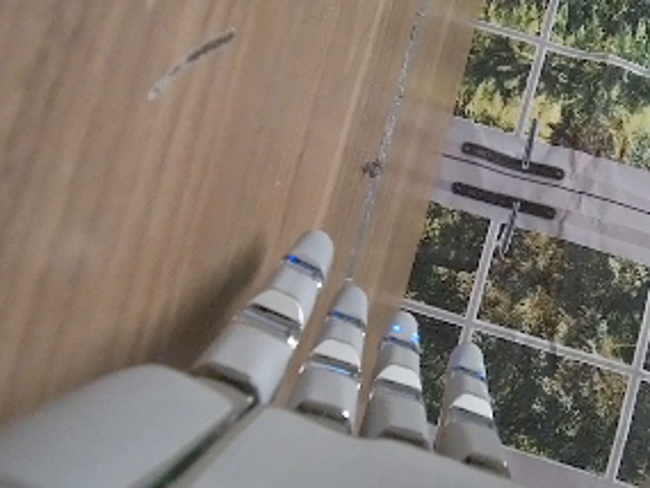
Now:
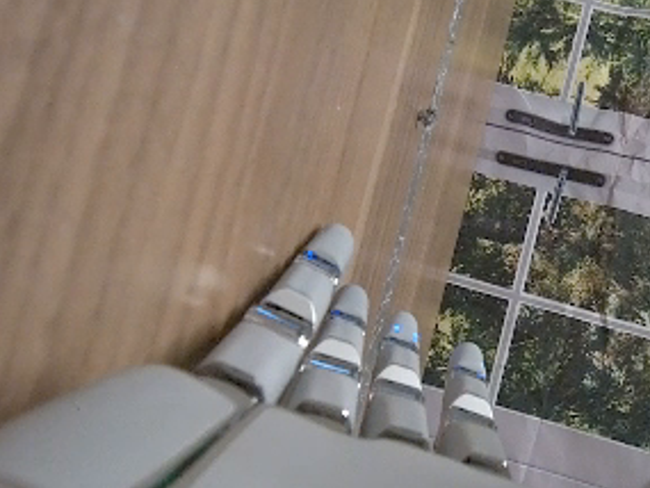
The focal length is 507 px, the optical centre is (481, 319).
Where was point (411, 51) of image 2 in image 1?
[356, 113]
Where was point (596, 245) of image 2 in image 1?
[546, 275]
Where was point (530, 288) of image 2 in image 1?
[483, 315]
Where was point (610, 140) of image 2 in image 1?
[561, 175]
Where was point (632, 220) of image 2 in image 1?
[580, 251]
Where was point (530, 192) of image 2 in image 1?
[484, 222]
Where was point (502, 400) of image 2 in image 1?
hidden
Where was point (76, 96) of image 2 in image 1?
[19, 240]
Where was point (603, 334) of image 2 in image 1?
[552, 360]
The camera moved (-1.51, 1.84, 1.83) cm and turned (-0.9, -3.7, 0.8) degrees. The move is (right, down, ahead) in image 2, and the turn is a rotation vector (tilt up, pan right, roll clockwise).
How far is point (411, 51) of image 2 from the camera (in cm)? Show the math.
Same point in image 1: (356, 113)
Lens distortion: small, but non-square pixels can throw off triangulation
Depth ≈ 24.4 cm
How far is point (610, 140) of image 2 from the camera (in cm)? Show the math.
Same point in image 1: (561, 175)
Lens distortion: small, but non-square pixels can throw off triangulation
Depth ≈ 56.9 cm
